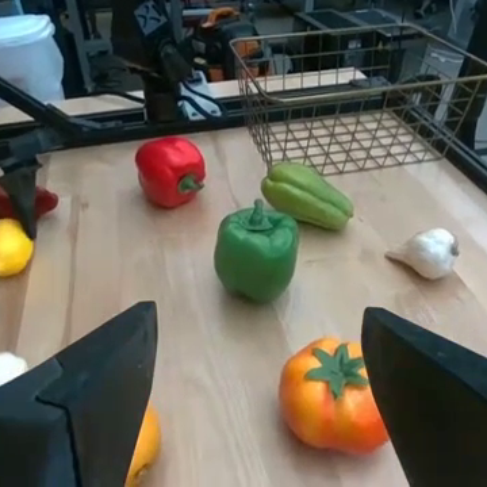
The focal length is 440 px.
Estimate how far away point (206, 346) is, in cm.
38.0
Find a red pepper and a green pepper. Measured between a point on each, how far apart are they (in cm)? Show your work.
Red pepper: pixel (171, 171), depth ~ 49.4 cm
Green pepper: pixel (256, 250), depth ~ 36.4 cm
Offset in the image plane ~ 12.3 cm
Depth offset = 49.4 - 36.4 = 13.0 cm
Straight-line distance = sqrt(offset in the image plane**2 + depth offset**2) = sqrt(12.3**2 + 13.0**2) = 17.9 cm
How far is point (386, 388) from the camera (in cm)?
9.2
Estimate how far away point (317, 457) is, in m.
0.306
